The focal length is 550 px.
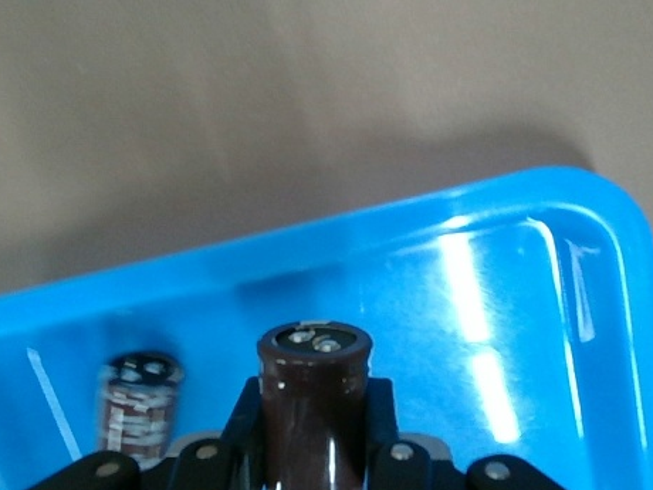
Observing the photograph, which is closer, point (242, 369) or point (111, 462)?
point (111, 462)

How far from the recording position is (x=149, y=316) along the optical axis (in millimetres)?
222

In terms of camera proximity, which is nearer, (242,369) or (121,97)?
(121,97)

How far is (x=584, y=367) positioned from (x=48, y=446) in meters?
0.222

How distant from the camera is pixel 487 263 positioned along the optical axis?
0.686 feet

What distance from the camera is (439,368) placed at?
0.223m

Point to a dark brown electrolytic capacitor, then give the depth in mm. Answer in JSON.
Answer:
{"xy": [315, 394], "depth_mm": 137}

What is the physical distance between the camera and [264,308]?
21.8 centimetres

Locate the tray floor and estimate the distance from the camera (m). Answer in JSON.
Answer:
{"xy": [533, 345], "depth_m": 0.218}

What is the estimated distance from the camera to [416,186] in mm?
206

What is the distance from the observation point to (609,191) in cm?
17.0

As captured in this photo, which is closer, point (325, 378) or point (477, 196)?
point (325, 378)

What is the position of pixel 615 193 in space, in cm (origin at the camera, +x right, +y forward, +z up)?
(9.2, 17.0, 1.6)

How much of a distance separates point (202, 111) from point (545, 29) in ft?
0.415

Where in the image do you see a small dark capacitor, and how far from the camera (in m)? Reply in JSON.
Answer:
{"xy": [138, 405], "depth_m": 0.214}

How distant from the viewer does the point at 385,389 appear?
6.09 inches

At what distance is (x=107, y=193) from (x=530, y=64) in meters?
0.164

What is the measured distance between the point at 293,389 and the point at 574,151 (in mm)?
137

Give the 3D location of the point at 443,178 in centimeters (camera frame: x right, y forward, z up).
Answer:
(4.4, 20.5, 2.5)

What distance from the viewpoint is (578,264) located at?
19.9 cm
